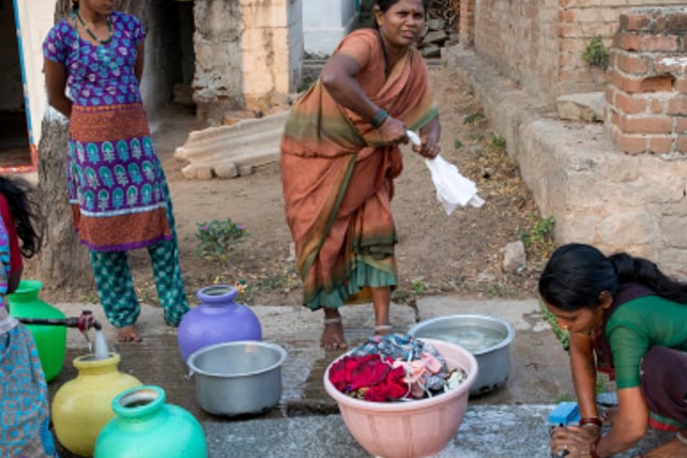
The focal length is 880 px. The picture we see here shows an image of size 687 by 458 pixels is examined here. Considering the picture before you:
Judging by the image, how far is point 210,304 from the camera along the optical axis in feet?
11.5

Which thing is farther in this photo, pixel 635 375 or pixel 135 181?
pixel 135 181

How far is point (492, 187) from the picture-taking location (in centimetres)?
683

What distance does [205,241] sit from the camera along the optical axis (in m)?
6.02

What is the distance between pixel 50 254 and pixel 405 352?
9.89 feet

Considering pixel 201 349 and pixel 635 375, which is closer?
pixel 635 375

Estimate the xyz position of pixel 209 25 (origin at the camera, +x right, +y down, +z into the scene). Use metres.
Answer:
(-1.56, -2.36, 10.28)

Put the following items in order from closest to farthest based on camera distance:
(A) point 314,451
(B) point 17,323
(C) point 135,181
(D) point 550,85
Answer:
(B) point 17,323 < (A) point 314,451 < (C) point 135,181 < (D) point 550,85

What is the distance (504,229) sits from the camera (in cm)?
591

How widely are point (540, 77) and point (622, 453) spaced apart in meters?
4.70

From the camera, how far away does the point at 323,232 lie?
3765 millimetres

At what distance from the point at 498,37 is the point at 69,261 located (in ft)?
19.3

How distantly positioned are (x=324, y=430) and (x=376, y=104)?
1.33m

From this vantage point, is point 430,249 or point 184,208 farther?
point 184,208

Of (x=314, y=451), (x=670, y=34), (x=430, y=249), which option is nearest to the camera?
(x=314, y=451)

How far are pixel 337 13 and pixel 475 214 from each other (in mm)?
11625

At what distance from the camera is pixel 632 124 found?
4790mm

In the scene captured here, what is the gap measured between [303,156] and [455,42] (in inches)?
525

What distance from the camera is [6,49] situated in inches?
471

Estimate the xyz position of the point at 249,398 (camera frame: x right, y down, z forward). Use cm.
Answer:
(-35, 63, 325)

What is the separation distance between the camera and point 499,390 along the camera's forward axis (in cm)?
359

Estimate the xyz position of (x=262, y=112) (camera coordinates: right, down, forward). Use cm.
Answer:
(-95, -135, 1034)

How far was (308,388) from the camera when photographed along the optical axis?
141 inches
